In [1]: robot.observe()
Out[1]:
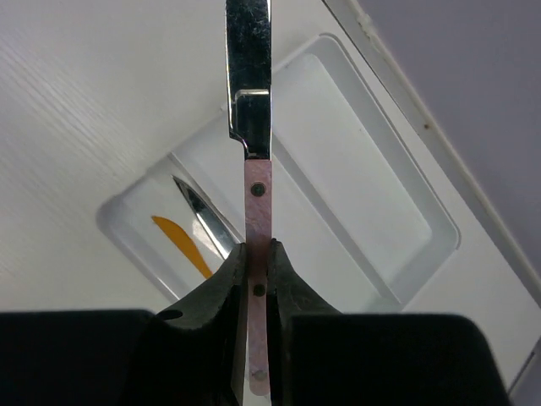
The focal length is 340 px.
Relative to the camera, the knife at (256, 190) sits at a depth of 12 cm.
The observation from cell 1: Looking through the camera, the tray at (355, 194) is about 35 cm away.
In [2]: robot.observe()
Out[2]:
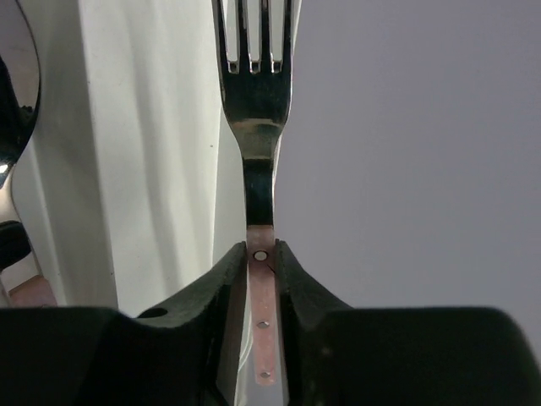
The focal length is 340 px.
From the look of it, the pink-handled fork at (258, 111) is 11 cm from the camera.
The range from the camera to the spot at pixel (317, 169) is 27 cm.
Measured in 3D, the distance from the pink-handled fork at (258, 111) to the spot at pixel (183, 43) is 7 cm.
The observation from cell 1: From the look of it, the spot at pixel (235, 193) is 31 cm from the camera.
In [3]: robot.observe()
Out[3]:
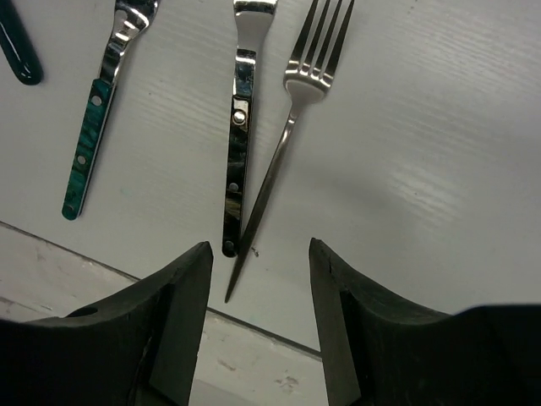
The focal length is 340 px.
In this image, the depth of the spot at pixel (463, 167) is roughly 20 cm.
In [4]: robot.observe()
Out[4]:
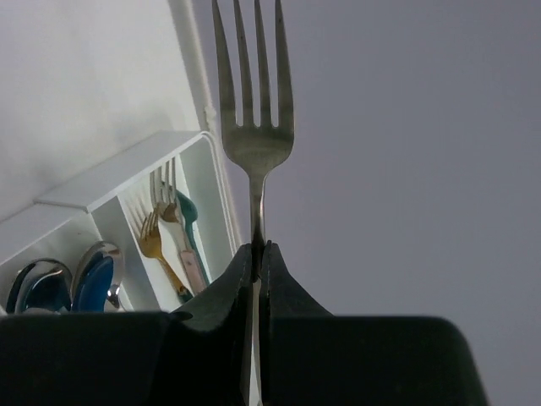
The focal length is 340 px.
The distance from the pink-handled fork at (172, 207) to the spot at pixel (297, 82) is 16 cm.
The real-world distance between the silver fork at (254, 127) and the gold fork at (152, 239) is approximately 18 cm.
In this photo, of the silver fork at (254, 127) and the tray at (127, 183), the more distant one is the tray.
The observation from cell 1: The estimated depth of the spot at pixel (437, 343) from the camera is 3 cm.
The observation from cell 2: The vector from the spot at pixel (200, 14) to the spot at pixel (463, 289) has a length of 25 cm.
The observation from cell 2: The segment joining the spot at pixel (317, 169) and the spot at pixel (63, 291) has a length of 19 cm.
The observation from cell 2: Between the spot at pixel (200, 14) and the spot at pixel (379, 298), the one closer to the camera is the spot at pixel (200, 14).
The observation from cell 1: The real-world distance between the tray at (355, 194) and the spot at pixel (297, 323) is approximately 33 cm.
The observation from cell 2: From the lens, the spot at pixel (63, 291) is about 13 cm away.
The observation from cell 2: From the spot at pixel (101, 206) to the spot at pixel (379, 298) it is 24 cm.
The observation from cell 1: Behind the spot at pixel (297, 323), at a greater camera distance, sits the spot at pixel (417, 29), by 29 cm.
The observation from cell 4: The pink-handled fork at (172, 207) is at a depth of 29 cm.
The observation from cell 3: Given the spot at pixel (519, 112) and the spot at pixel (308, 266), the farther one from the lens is the spot at pixel (308, 266).
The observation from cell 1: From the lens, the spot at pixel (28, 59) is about 26 cm away.
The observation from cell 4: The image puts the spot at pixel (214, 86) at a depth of 32 cm.
